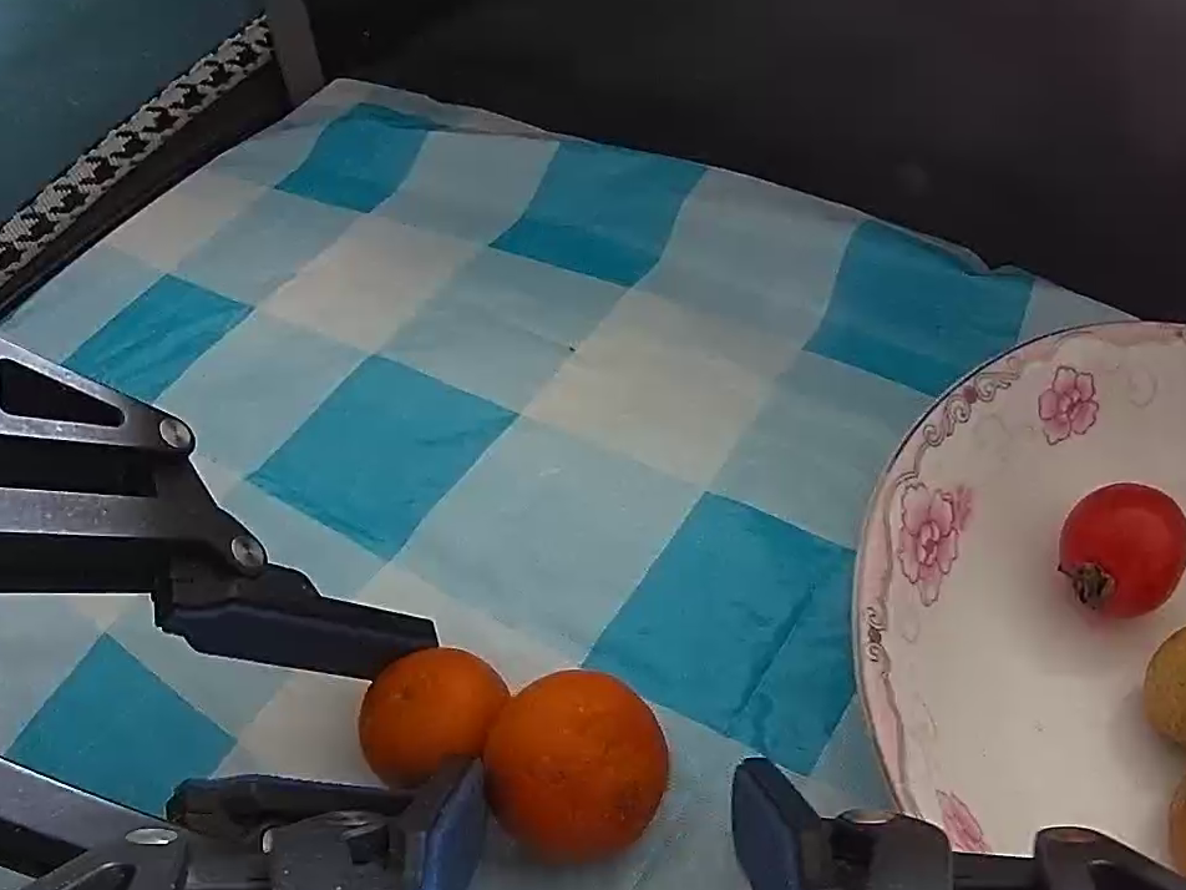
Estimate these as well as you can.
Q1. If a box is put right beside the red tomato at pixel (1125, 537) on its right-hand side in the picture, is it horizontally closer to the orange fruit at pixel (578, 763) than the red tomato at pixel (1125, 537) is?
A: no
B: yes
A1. A

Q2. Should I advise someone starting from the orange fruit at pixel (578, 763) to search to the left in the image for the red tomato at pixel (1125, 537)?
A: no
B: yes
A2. A

